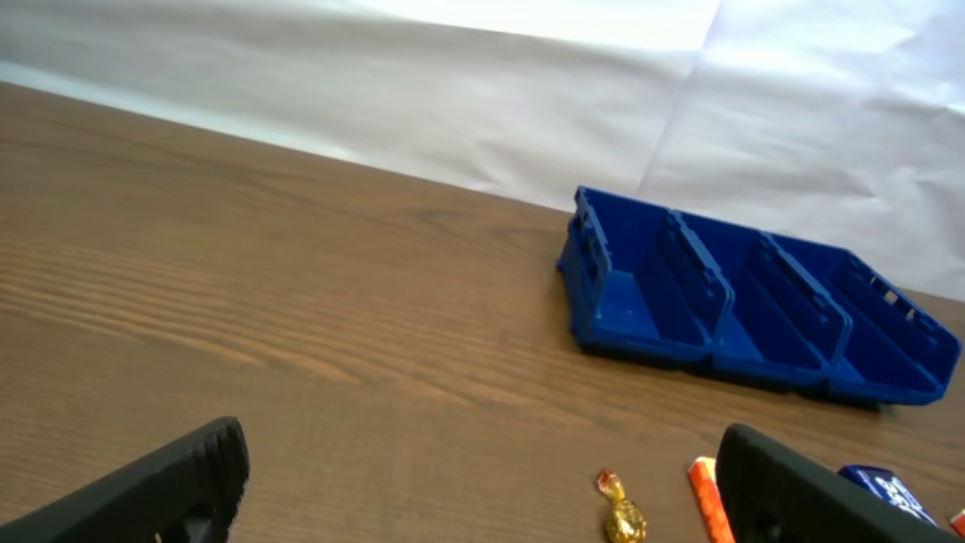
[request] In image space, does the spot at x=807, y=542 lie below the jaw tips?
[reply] Yes.
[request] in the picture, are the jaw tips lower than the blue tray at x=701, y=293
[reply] Yes.
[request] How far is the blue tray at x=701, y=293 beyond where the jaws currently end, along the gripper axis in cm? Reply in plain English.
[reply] Along where the gripper points, the separation between its tips and the blue tray at x=701, y=293 is 27.9 cm.
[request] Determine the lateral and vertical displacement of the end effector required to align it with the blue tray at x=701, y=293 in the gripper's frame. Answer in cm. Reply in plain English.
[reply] The sideways and vertical offset from the gripper's axis to the blue tray at x=701, y=293 is 16.5 cm right and 11.3 cm down.
